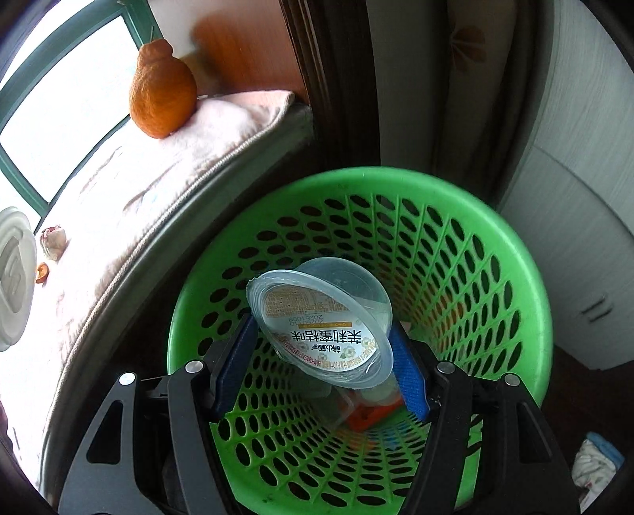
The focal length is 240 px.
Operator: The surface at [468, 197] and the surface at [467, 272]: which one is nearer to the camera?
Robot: surface at [468, 197]
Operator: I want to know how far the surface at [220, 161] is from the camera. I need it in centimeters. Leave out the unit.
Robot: 17.5
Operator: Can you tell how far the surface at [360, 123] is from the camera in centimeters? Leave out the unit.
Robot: 24.1
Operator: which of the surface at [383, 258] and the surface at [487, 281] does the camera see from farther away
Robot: surface at [383, 258]
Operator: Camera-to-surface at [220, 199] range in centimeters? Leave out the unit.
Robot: 18.4
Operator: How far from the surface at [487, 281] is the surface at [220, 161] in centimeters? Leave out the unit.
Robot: 24.0
